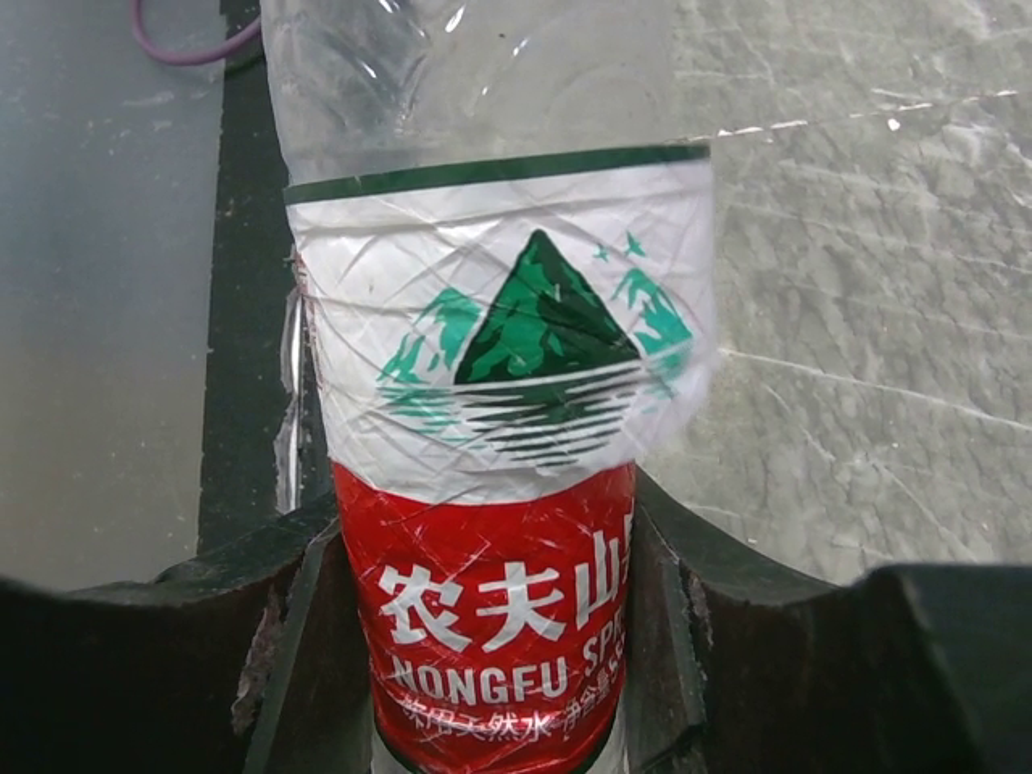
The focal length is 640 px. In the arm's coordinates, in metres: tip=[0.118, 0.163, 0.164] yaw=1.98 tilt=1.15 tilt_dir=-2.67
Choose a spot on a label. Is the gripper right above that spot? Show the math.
Label: pixel (492, 603)
Spot straight below the gripper: (505, 462)
Offset right in the image ≈ 0.011 m (measured parallel to the ground, though from here the point appears left of the landing spot)
Offset up in the image ≈ -0.029 m
Image right, in the arm's axes = (cos(yaw), sin(yaw)) = (cos(1.98), sin(1.98)) = (-0.398, 0.917)
Image up, in the arm's axes = (-sin(yaw), cos(yaw)) = (-0.917, -0.398)
Move = offset right × image right + offset up × image up = 0.011 × (-0.398, 0.917) + (-0.029) × (-0.917, -0.398) = (0.022, 0.022) m
Goal = tip + move = (0.118, 0.163) + (0.022, 0.022) = (0.140, 0.185) m
Distance to move = √(0.022² + 0.022²) = 0.031 m
Lined up (within 0.02 m)? 0.031 ≥ 0.02, so no
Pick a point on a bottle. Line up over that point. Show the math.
Bottle: pixel (503, 233)
Spot straight below the gripper: (505, 462)
Offset right in the image ≈ 0.016 m
Offset up in the image ≈ 0.012 m
Image right, in the arm's axes = (cos(yaw), sin(yaw)) = (cos(1.98), sin(1.98)) = (-0.398, 0.917)
Image up, in the arm's axes = (-sin(yaw), cos(yaw)) = (-0.917, -0.398)
Move = offset right × image right + offset up × image up = 0.016 × (-0.398, 0.917) + 0.012 × (-0.917, -0.398) = (-0.017, 0.010) m
Goal = tip + move = (0.118, 0.163) + (-0.017, 0.010) = (0.101, 0.173) m
Distance to move = √((-0.017)² + 0.010²) = 0.01972 m
Lined up before the move (within 0.02 m)? 0.01972 < 0.02, so yes
